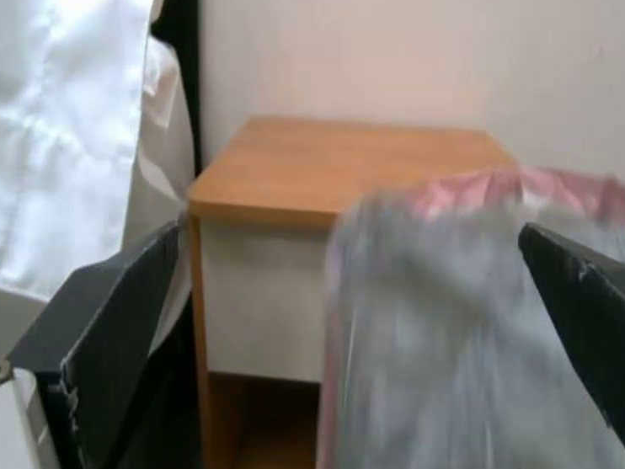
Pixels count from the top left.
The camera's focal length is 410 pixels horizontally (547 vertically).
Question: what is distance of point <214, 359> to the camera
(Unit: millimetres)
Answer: Approximately 466 millimetres.

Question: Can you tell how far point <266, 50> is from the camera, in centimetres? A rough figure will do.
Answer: Approximately 68 centimetres.

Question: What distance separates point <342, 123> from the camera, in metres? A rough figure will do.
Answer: Approximately 0.69 metres.

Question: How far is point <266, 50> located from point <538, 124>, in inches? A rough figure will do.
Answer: Approximately 18 inches.

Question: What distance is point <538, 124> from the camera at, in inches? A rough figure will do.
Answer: Approximately 27 inches.

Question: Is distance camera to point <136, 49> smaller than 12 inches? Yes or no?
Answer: Yes.

